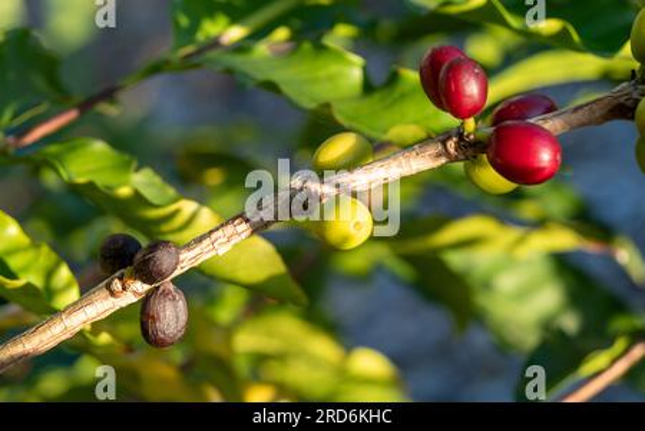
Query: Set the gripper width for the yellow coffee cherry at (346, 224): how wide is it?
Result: ~0.012m.
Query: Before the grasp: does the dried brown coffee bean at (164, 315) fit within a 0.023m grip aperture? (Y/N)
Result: Y.
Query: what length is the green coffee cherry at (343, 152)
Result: ~0.013m.
